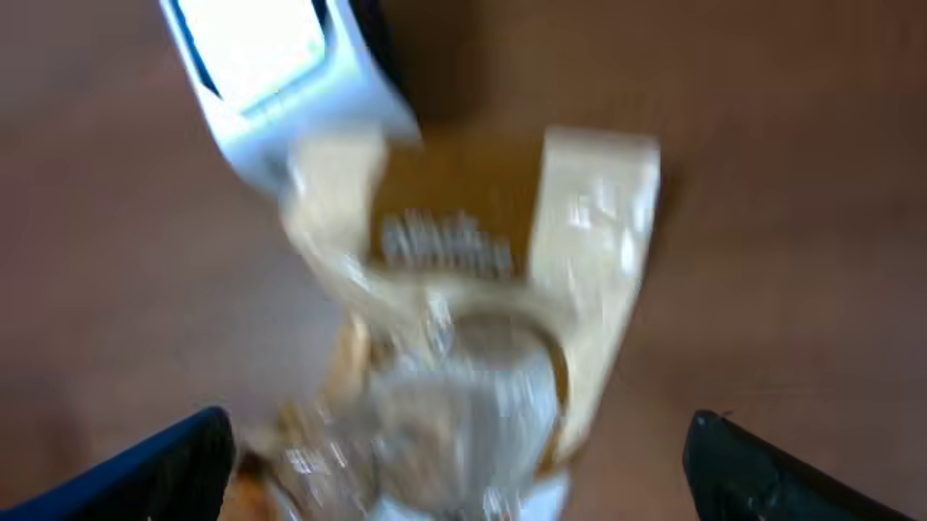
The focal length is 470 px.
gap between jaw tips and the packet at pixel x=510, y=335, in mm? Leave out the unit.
93

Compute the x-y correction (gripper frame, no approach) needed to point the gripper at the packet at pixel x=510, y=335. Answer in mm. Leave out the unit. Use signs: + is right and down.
20, 33

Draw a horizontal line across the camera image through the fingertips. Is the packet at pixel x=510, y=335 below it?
no

